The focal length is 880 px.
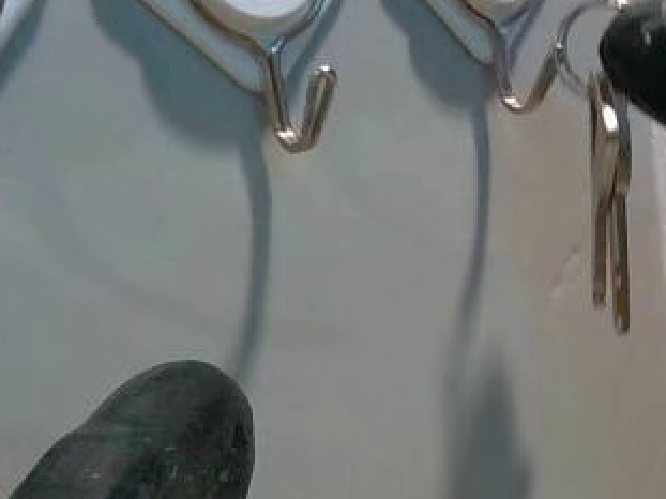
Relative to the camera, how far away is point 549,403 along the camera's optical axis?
0.757ft

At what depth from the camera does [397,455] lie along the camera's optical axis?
0.663 ft

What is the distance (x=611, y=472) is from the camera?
0.249 metres

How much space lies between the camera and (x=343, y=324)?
0.192 metres

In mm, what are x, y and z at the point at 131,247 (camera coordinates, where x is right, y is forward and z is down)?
(-36, 165, 0)

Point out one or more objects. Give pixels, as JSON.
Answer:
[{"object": "keys", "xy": [611, 217]}]

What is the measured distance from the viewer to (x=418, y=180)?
20.3 centimetres

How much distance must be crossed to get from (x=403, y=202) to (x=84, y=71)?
0.073 meters

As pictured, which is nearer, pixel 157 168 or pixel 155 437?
pixel 155 437

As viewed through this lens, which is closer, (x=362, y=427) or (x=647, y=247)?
(x=362, y=427)

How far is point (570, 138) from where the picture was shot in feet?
0.758

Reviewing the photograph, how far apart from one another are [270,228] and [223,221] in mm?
10

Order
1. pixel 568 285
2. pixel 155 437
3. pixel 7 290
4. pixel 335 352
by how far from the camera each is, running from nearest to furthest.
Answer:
pixel 155 437 → pixel 7 290 → pixel 335 352 → pixel 568 285

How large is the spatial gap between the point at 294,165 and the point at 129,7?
42mm

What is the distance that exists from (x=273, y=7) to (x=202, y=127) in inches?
1.06

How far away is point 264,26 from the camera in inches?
6.96

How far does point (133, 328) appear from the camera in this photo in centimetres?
16.6

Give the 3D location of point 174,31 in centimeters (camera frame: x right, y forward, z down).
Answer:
(-2.8, 16.9, -3.9)
